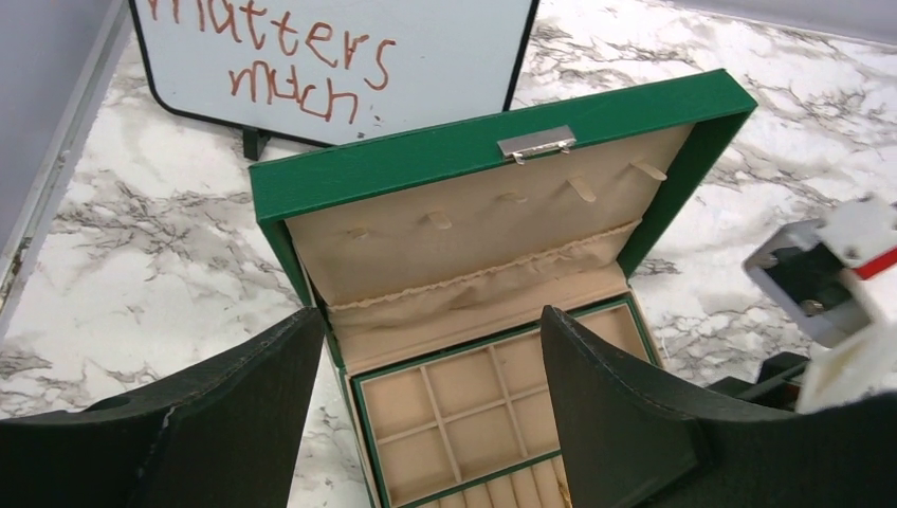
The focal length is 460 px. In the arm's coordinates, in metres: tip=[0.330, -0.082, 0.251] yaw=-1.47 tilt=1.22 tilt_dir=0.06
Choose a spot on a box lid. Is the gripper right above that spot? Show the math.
Box lid: pixel (413, 212)
Where the gripper would land: (408, 375)
Offset right in the picture ≈ -0.004 m
Offset up in the picture ≈ 0.066 m
Picture right, in the arm's axes = (cos(yaw), sin(yaw)) = (cos(-1.47), sin(-1.47)) = (0.101, -0.995)
Picture up, in the arm's axes = (-sin(yaw), cos(yaw)) = (0.995, 0.101)
Move = offset right * picture right + offset up * picture up = -0.004 * (0.101, -0.995) + 0.066 * (0.995, 0.101) = (0.065, 0.011) m
New position = tip + move = (0.330, -0.082) + (0.065, 0.011) = (0.395, -0.071) m
Length of the move = sqrt(0.065^2 + 0.011^2) = 0.066 m
Lined up (within 0.02 m)? 0.066 >= 0.02, so no
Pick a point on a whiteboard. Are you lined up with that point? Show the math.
Whiteboard: pixel (318, 71)
Where the gripper would land: (408, 375)
Offset right in the picture ≈ -0.078 m
Offset up in the picture ≈ 0.229 m
Picture right, in the arm's axes = (cos(yaw), sin(yaw)) = (cos(-1.47), sin(-1.47)) = (0.101, -0.995)
Picture up, in the arm's axes = (-sin(yaw), cos(yaw)) = (0.995, 0.101)
Move = offset right * picture right + offset up * picture up = -0.078 * (0.101, -0.995) + 0.229 * (0.995, 0.101) = (0.220, 0.101) m
New position = tip + move = (0.330, -0.082) + (0.220, 0.101) = (0.550, 0.019) m
Length of the move = sqrt(0.220^2 + 0.101^2) = 0.242 m
Lined up (within 0.02 m)? 0.242 >= 0.02, so no
